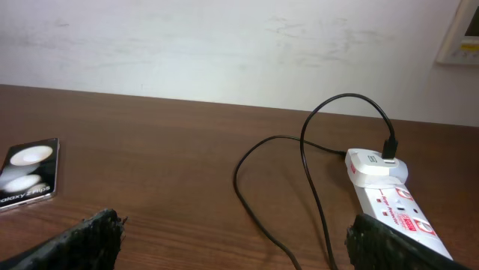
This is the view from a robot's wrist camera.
**Question:** Check whether the phone sits less than 30 cm away from the jaw tips.
**Answer:** No.

